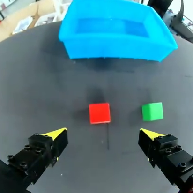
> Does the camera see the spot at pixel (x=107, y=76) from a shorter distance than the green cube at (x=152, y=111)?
no
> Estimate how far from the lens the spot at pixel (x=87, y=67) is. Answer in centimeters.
Roughly 19.2 cm from the viewpoint.
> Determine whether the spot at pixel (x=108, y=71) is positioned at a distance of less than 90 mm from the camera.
no
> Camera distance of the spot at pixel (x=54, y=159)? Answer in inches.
Estimated at 2.7 in.
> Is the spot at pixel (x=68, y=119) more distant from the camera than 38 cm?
no
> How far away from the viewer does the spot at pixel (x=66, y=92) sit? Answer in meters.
It's 0.181 m away.
